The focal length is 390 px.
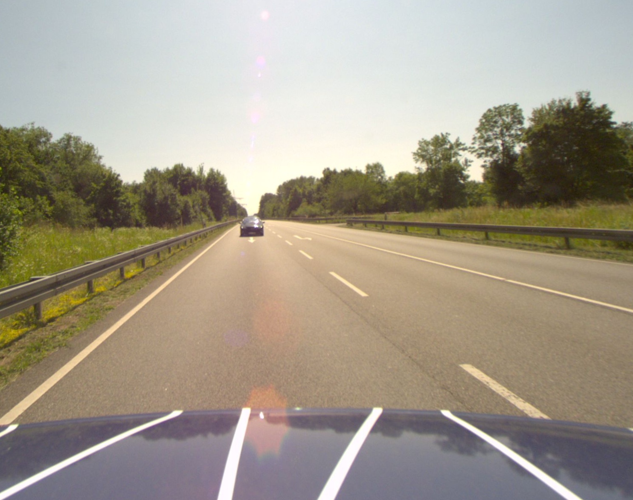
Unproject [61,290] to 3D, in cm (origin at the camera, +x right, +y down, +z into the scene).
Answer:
(-399, 65, 550)

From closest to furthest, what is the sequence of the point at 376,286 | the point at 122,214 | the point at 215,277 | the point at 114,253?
1. the point at 376,286
2. the point at 215,277
3. the point at 114,253
4. the point at 122,214

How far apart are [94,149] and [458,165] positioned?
5147cm

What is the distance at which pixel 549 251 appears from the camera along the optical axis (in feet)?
46.8

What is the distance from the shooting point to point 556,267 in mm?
11333

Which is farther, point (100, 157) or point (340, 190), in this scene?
point (340, 190)

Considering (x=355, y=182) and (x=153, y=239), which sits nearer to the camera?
(x=153, y=239)

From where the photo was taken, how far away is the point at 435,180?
215 feet

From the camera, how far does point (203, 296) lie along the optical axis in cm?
790

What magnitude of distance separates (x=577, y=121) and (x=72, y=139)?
5664cm

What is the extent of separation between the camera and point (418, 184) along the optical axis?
7879 centimetres

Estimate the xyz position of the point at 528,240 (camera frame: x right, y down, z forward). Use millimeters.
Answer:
(8450, -505, 17977)

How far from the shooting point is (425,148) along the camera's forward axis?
67819 millimetres

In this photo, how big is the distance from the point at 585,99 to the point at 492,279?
106ft

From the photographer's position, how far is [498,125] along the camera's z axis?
4238 cm

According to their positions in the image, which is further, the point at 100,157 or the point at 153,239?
the point at 100,157

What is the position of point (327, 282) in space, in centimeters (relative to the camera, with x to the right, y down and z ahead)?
(15, 73, 923)

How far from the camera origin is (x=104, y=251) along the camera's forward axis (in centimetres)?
1400

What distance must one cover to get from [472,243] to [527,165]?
22430 mm

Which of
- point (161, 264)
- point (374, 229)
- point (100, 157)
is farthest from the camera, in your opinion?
point (100, 157)

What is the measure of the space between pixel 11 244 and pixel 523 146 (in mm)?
42087

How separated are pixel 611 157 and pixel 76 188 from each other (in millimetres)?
52851

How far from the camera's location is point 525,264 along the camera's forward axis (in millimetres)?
12078
